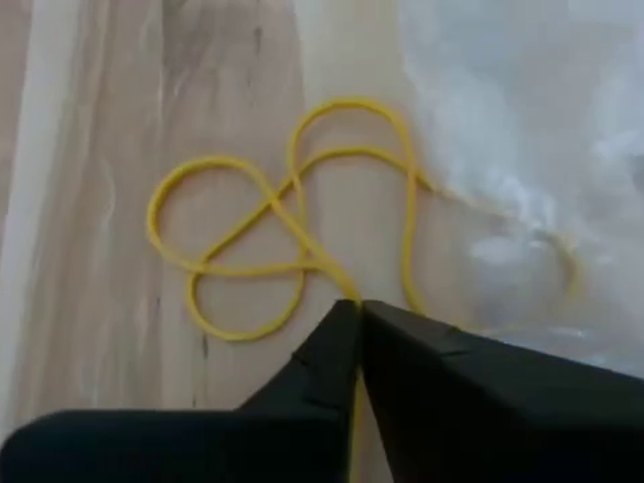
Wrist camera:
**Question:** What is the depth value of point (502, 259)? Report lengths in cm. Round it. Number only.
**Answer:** 11

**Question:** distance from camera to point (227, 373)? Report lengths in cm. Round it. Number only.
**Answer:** 10

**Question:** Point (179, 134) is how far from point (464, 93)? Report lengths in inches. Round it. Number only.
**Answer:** 3

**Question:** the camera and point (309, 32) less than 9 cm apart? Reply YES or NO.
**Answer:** NO

